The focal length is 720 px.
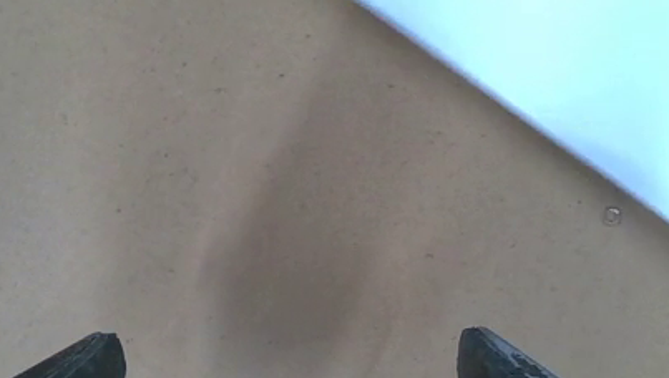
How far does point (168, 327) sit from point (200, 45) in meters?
0.071

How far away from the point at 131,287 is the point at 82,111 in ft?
0.147

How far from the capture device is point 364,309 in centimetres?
18.0

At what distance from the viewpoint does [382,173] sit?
175mm

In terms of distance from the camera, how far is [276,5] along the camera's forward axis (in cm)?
17.0

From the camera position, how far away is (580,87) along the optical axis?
0.574ft

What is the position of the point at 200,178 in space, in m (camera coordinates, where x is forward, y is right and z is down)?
(0.175, -0.033, -0.003)

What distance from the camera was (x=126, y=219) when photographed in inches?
6.93

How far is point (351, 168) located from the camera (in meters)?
0.175

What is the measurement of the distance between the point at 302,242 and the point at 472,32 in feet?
0.214

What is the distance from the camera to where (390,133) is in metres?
0.174

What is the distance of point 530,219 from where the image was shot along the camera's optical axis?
0.178 m

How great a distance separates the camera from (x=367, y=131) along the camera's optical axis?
6.85 inches

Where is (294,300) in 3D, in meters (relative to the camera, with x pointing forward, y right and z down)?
(0.180, -0.010, 0.028)

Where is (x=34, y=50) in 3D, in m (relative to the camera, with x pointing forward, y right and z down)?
(0.170, -0.071, -0.033)

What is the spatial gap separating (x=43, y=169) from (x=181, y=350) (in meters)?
0.057

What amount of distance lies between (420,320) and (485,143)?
47 millimetres

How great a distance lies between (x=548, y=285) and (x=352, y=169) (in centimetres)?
5.8
